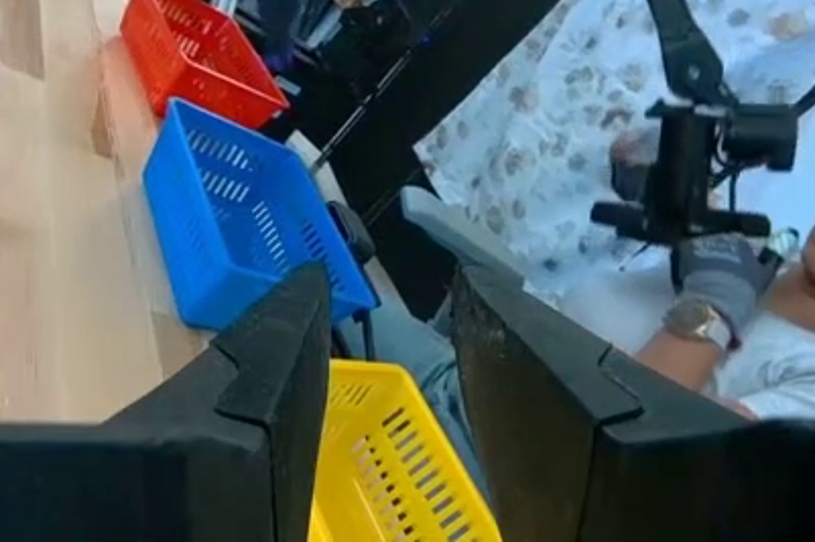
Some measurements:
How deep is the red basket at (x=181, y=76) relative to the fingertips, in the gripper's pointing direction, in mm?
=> 405 millimeters more.
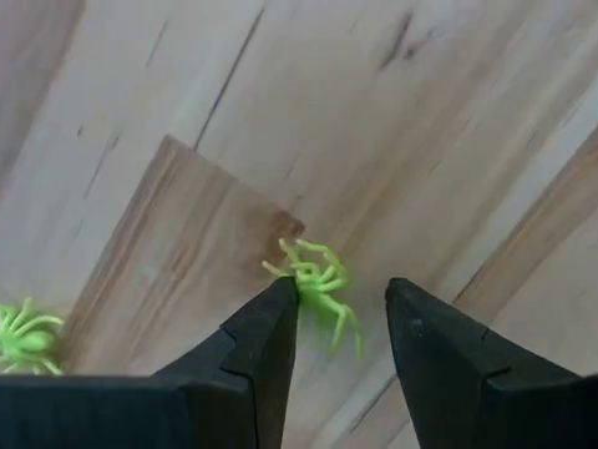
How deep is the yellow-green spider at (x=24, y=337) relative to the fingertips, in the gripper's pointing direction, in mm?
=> 6 millimeters more.
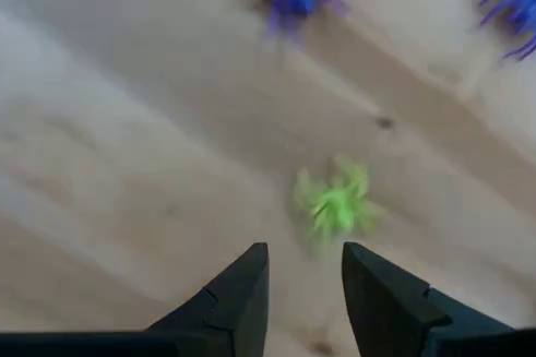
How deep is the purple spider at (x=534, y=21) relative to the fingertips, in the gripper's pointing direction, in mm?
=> 44 millimeters more.
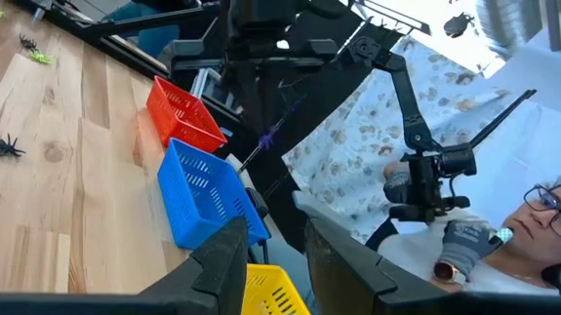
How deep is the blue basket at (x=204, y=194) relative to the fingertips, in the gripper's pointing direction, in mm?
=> 350 millimeters more.
